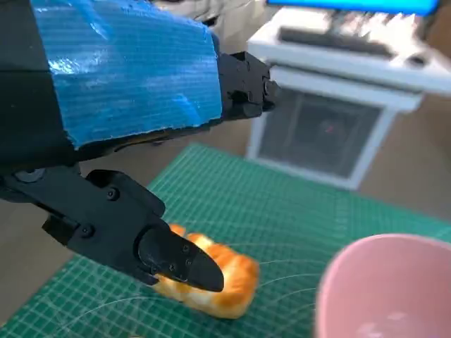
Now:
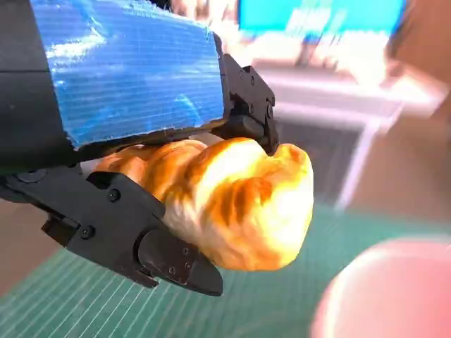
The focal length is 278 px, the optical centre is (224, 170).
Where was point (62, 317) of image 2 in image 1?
hidden
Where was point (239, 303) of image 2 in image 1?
[265, 263]
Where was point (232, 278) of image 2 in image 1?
[260, 243]
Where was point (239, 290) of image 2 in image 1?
[265, 253]
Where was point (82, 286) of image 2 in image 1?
hidden
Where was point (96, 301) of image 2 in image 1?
hidden
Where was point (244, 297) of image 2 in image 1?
[269, 259]
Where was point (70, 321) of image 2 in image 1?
hidden
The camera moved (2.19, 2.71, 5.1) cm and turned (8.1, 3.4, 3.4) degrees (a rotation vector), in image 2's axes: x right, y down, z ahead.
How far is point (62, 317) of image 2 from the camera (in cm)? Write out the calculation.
Same point in image 1: hidden, so can't triangulate
Depth ≈ 21.2 cm
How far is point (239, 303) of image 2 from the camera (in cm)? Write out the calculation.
Same point in image 1: (265, 263)
Lens distortion: small
With the camera's turn undone = (265, 263) rotated by (-8.1, -3.4, -3.4) degrees = (257, 306)
Shift in x = 257 - 239 = 18 px
Pixels from centre = 257 - 224 = 33 px
Depth = (focal length × move right - pixels from centre × move ahead) / shift = (278 × 2.19 - 33 × 5.1) / 18 = (608.82 - 168.3) / 18 = 440.52 / 18 = 24.5 cm
